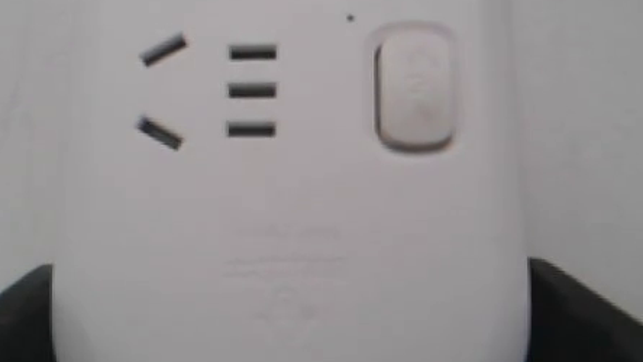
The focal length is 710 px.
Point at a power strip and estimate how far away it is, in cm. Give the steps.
Position in the image: (293, 258)
Endpoints: (71, 137), (513, 137)
Size in pixels = 513 - 71 = 442 px
Actual size ≈ 6.9 cm
Depth = focal length * actual size / size in pixels = 710 * 6.9 / 442 = 11.1 cm
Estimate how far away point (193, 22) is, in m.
0.12
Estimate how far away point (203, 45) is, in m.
0.11
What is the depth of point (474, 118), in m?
0.11
